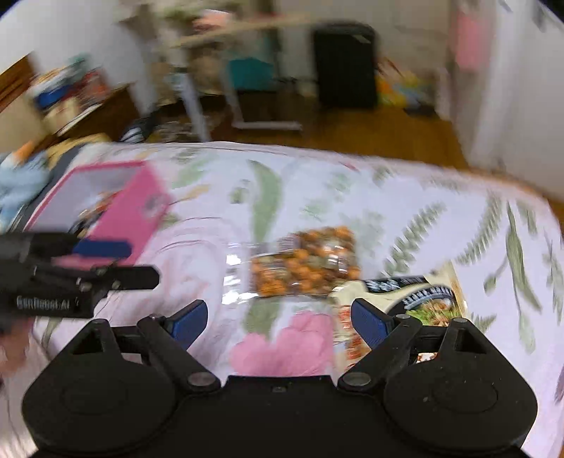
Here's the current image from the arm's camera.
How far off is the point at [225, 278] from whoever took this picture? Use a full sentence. The distance from the camera to the point at [225, 278] is 0.350 metres.
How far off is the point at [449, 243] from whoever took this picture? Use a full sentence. The distance from the camera to the point at [449, 243] is 0.308 metres.
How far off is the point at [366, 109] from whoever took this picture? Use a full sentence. The distance from the camera to the point at [366, 109] is 1.350 metres.
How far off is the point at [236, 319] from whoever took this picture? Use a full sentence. The distance from the camera to the point at [236, 319] is 0.313 metres.
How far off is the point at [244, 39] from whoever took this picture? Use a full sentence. The distance from the camera to the point at [244, 39] is 1.351 metres.
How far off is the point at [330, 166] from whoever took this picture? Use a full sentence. The distance from the camera to the point at [330, 166] is 0.449 metres.
